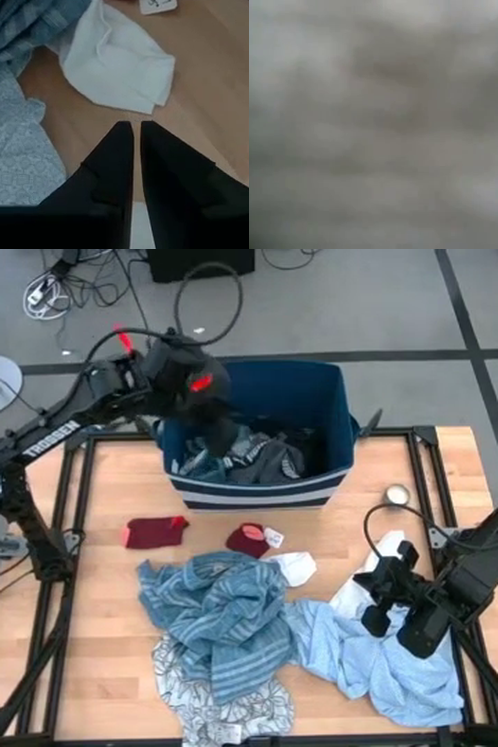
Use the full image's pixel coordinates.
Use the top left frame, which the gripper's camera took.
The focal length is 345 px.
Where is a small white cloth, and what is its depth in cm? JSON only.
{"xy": [117, 63], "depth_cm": 29.8}
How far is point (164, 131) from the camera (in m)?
0.094
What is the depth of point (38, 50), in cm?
31.6
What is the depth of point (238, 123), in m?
0.280
